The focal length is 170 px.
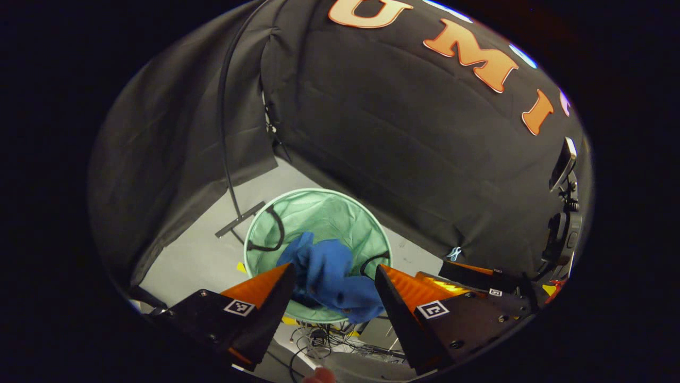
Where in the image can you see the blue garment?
[329,279]

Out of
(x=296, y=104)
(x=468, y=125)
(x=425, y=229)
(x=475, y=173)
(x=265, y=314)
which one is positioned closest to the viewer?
(x=265, y=314)

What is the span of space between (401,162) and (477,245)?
0.756 metres

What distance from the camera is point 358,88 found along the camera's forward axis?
1.817ft

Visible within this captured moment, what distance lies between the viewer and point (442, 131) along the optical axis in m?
0.535

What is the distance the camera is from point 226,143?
0.684m

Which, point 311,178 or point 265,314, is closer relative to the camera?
point 265,314

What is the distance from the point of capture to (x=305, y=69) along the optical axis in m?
0.552

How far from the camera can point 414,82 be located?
0.443 m

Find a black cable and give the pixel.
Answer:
(223, 147)

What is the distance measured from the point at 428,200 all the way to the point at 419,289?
0.797 m

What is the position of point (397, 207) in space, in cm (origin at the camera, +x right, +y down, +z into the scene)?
(32.6, 8.6, 91.2)

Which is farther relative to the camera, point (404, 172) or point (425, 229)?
point (425, 229)

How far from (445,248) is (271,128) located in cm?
138.2

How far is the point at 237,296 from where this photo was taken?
7.9cm

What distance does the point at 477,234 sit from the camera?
0.714 meters

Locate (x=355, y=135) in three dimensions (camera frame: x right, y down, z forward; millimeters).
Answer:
(75, -299, 724)

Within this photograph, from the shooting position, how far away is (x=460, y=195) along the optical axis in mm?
676

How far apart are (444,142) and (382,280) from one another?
666 millimetres
